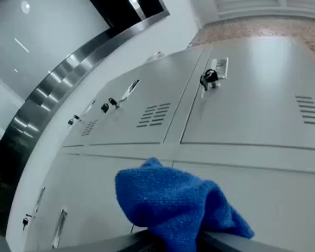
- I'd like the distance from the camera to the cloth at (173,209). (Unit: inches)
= 2.6
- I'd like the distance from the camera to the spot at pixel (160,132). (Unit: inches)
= 9.2
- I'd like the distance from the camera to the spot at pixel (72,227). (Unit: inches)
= 7.8
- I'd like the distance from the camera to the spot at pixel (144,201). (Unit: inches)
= 2.7
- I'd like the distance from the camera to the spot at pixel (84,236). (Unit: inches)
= 6.7
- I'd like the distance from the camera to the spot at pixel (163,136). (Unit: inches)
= 8.7
